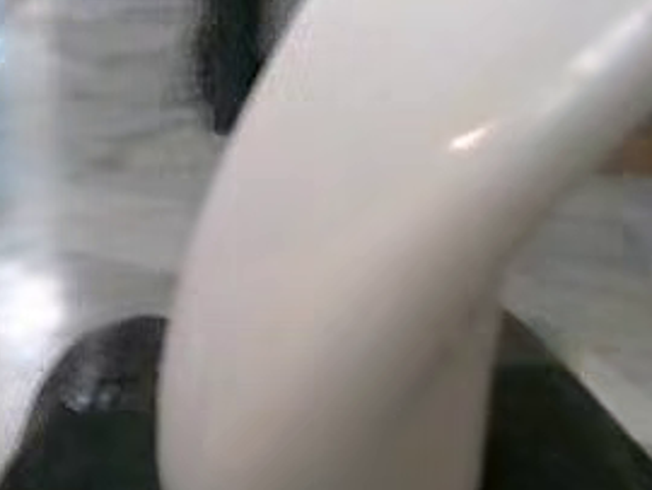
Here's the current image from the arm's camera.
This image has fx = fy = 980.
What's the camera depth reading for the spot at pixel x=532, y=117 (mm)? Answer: roughly 88 mm
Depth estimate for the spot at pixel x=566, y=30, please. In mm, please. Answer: roughly 87 mm
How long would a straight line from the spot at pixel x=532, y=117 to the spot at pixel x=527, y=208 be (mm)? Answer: roughly 9 mm
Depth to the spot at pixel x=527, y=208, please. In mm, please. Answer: roughly 92 mm
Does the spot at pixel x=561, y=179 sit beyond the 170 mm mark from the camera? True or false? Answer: false
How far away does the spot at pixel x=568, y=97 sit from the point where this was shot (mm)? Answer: roughly 88 mm
